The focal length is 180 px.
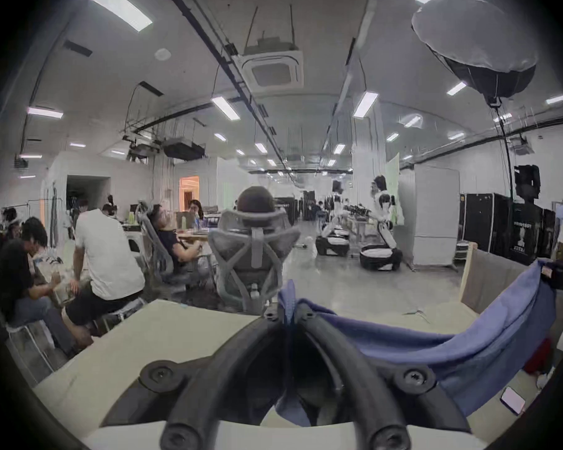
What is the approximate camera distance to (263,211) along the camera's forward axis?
89.2cm

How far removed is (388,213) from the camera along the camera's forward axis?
248.6 cm

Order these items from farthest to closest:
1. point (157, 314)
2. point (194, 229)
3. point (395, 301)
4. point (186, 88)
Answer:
1. point (186, 88)
2. point (194, 229)
3. point (395, 301)
4. point (157, 314)

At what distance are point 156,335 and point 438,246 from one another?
3.704 m

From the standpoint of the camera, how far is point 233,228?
876mm

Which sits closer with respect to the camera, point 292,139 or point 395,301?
point 395,301

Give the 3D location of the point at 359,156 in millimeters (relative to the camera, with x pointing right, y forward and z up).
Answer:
(2524, 5161, 2245)

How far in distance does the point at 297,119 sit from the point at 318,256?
17.725 feet

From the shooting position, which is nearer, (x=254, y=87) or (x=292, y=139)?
(x=254, y=87)

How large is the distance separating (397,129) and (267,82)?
5.455m

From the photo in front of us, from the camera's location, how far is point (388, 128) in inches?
202.80

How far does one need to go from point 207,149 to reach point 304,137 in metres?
4.084

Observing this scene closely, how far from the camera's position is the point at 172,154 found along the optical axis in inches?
220.62

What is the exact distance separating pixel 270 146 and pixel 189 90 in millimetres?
4254

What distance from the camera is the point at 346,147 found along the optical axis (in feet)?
20.892

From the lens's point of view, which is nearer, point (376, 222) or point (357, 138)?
point (376, 222)

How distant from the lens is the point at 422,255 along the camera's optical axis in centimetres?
237.2

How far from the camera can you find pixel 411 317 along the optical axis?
675mm

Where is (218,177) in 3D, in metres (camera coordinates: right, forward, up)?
(-2.316, 6.122, 1.752)

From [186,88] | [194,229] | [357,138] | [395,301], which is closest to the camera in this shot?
[395,301]

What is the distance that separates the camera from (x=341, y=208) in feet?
11.029

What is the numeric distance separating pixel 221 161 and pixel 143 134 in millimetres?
3262

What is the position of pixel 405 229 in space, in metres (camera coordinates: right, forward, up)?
(2.298, 2.778, -0.080)
